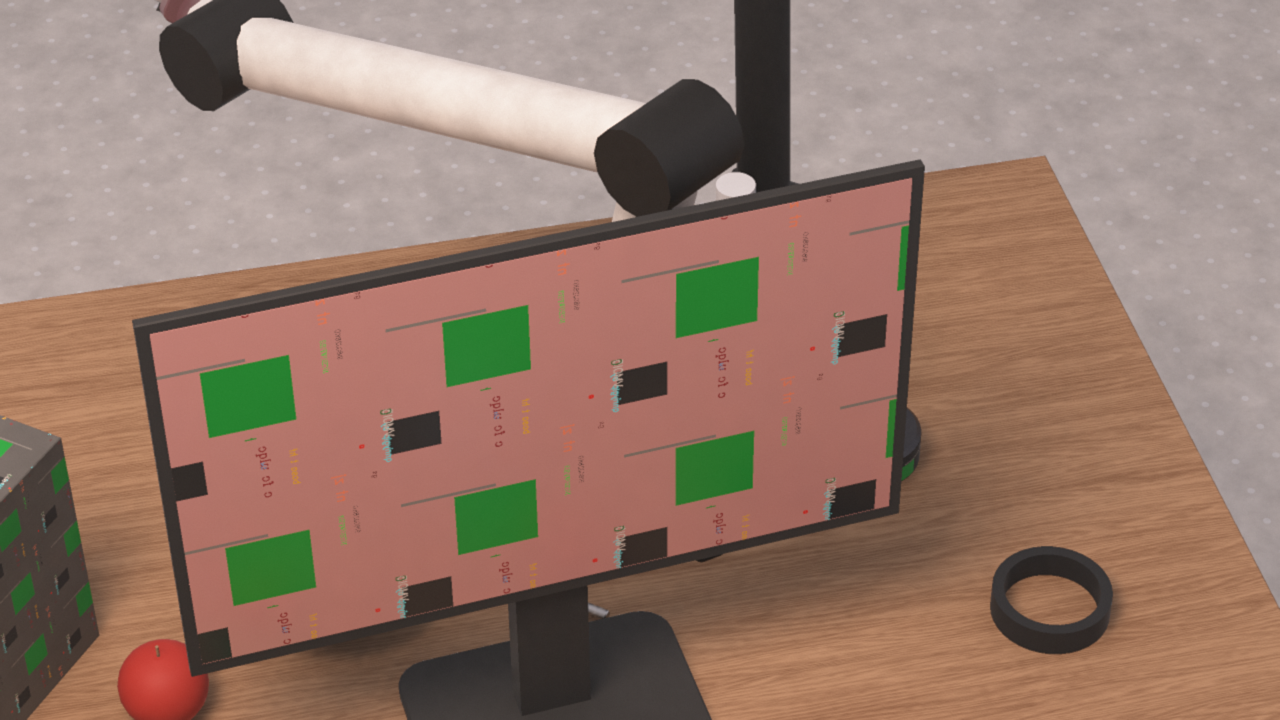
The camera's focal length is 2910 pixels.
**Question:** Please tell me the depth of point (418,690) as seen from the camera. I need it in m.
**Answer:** 2.23 m

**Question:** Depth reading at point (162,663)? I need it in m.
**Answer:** 2.19 m

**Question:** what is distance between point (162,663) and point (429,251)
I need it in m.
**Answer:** 0.58 m

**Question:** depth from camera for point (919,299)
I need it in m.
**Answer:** 2.58 m

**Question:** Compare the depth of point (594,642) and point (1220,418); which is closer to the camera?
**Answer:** point (594,642)

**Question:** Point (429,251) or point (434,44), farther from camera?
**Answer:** point (434,44)

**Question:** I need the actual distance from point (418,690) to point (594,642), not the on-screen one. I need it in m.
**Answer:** 0.14 m

